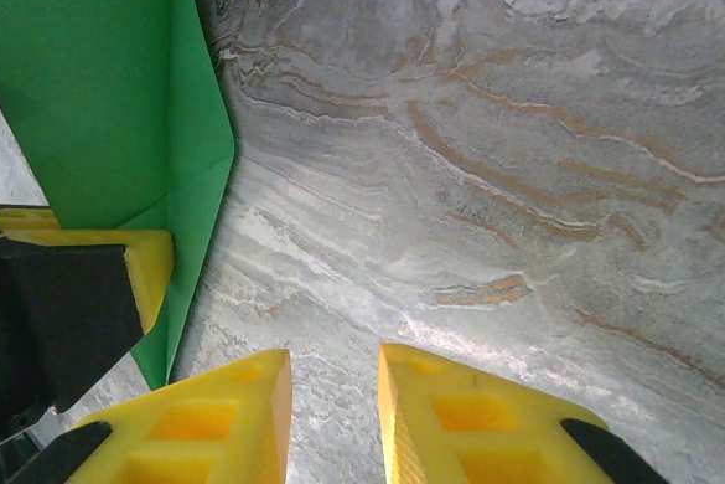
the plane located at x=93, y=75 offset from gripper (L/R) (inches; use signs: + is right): -3.2
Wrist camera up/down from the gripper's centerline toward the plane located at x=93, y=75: up
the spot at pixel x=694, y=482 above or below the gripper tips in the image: below
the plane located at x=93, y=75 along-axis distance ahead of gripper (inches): 3.7
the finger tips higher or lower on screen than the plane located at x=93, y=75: lower
